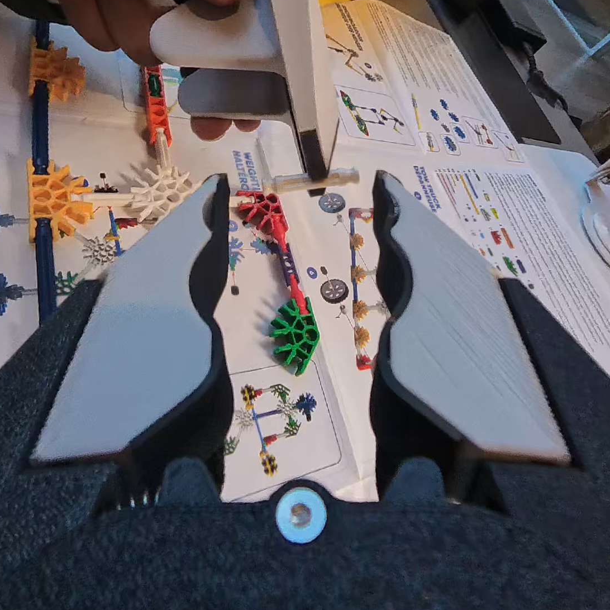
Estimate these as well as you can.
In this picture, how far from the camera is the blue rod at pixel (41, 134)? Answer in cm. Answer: About 18.6 cm.
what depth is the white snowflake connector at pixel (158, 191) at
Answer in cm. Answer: About 21.0 cm.
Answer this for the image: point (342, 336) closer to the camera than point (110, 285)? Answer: No.
